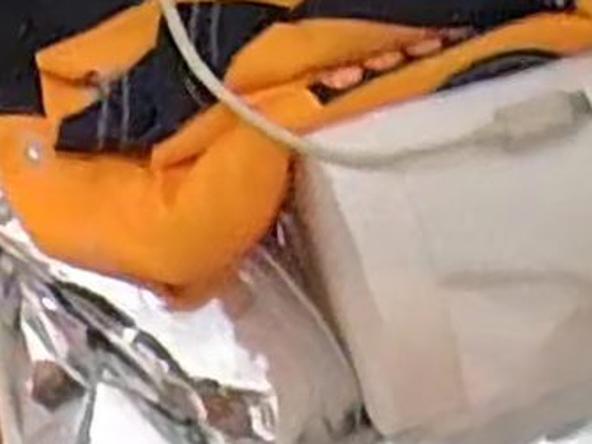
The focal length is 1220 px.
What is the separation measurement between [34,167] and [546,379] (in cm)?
16.2

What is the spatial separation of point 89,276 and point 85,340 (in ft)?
0.062

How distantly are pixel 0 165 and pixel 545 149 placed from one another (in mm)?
160

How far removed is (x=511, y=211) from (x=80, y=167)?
13.0 centimetres

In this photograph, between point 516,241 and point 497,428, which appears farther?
point 497,428

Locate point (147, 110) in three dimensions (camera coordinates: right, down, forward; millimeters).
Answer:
(-45, -34, 373)

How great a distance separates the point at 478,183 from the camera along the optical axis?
0.320 m

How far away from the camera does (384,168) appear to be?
12.79 inches

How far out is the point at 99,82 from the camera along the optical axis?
0.395 metres

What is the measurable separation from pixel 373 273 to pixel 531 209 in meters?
0.045

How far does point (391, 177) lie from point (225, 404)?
3.15 inches

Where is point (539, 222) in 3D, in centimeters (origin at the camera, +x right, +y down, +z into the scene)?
(6.4, 0.0, 31.7)

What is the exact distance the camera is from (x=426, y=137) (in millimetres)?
328

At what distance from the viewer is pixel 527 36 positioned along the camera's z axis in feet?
1.132

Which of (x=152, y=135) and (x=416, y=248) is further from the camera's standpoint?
(x=152, y=135)

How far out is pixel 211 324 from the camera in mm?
347

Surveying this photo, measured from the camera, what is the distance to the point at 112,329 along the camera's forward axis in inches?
14.07

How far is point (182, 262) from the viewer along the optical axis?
35.0 centimetres

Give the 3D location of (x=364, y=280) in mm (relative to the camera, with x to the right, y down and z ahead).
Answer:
(18, 15, 319)

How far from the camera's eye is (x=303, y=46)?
35.6 centimetres
